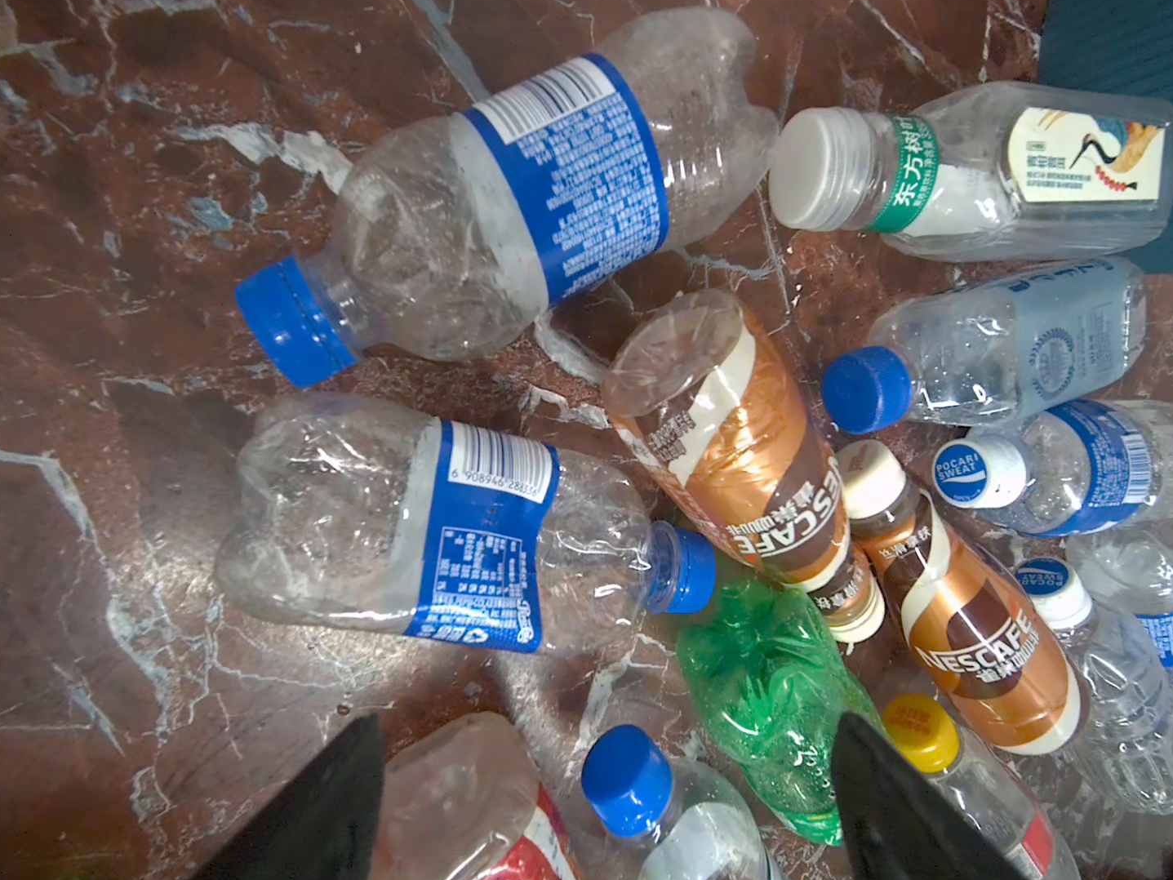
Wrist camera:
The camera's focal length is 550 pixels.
Input: An arrow drawn on the photo from the blue cap located at (290, 313) to the blue-capped bottle located at (507, 202) points which way horizontally, left or right?
Output: right
Input: To crop away whatever lies beyond the green bottle located at (774, 688), on the side opposite the blue-capped bottle located at (507, 202), which edge of the image would you trim, left or right?
Output: right
Input: Is the statement that the blue cap located at (290, 313) outsizes the blue-capped bottle located at (507, 202) in real life untrue?
Output: yes
Input: Would a sticker reading 'bigger of the pair' be misplaced if it went on the blue-capped bottle located at (507, 202) rather than the blue cap located at (290, 313)?
Output: no
Input: Which way does the blue-labelled bottle located at (992, 351) slide in the picture if it's pulled away from the green bottle located at (774, 688), left or right?
Output: right
